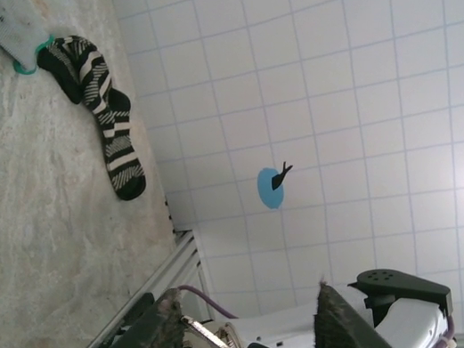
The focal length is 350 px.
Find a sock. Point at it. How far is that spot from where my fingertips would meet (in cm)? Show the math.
Where the fingertips would meet: pixel (249, 306), depth ≈ 9.6 cm
Sock: pixel (72, 59), depth ≈ 43.6 cm
Forward = object depth - fingertip depth = 43.6 - 9.6 = 34.0 cm
Right of the fingertips ≈ -21.8 cm
Down from the fingertips ≈ -19.2 cm
Total distance = sqrt(forward^2 + right^2 + down^2) = sqrt(34.0^2 + (-21.8)^2 + (-19.2)^2) = 44.7 cm
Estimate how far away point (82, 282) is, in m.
0.411
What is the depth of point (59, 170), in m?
0.403
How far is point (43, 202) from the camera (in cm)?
37.3
